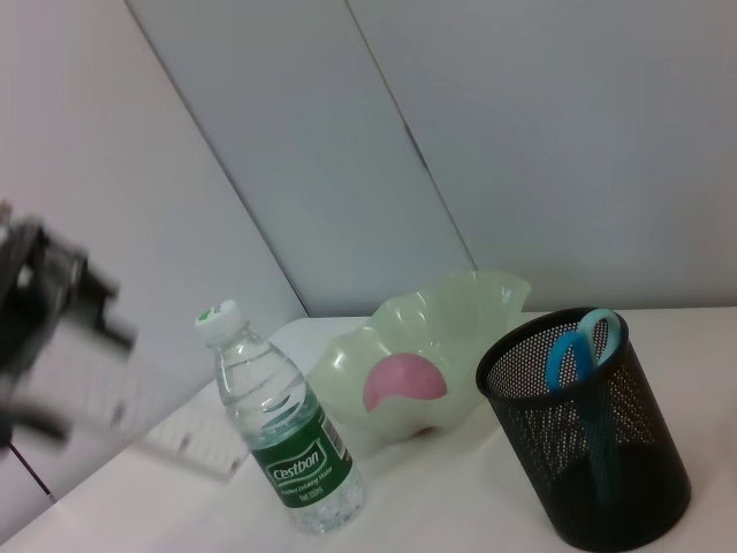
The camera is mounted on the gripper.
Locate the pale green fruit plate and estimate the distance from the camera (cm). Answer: column 461, row 317, 65.9 cm
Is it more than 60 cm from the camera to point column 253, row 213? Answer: yes
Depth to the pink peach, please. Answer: 53.9 cm
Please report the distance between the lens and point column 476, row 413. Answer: 55.0 cm
